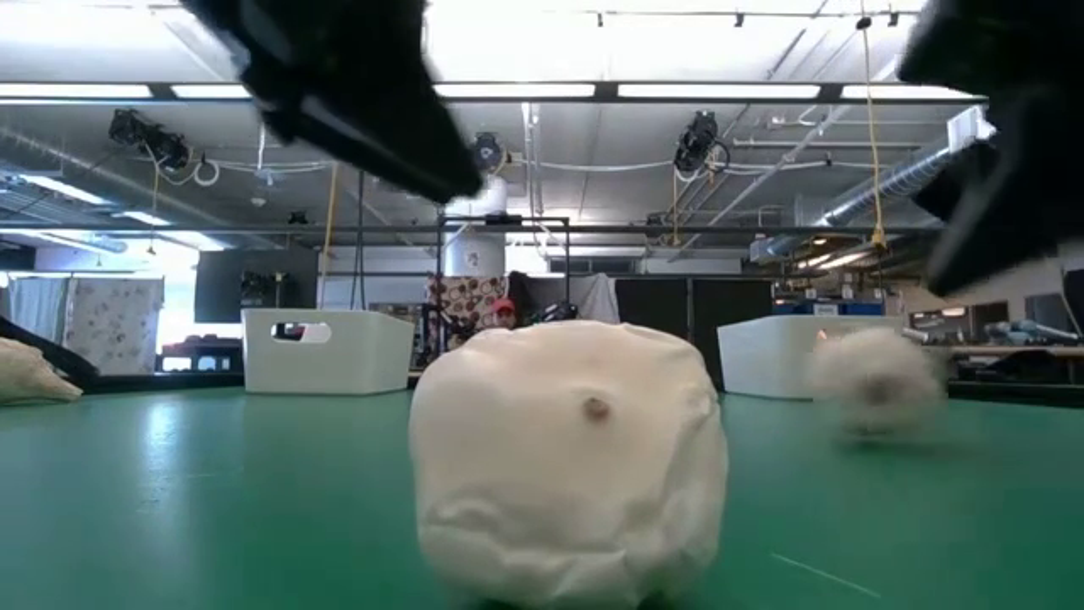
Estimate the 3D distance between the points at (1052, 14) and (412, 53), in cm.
25.1
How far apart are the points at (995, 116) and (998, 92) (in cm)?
1.1
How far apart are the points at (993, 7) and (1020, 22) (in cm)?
1.2
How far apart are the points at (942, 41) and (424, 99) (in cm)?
22.7
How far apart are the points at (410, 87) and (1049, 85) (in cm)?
23.6
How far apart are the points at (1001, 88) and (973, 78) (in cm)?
1.4
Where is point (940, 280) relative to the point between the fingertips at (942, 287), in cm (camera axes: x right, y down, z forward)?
-0.4, -0.3, -0.5
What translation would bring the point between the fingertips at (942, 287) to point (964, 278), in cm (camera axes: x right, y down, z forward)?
0.3, -0.3, -0.8
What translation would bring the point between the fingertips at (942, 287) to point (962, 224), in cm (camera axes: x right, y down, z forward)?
1.4, -2.7, 0.7
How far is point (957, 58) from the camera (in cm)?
24.9
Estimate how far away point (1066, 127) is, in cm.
20.6
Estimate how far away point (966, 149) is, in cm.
25.3
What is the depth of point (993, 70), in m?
0.247
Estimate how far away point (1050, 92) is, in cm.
20.0
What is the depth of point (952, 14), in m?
0.228
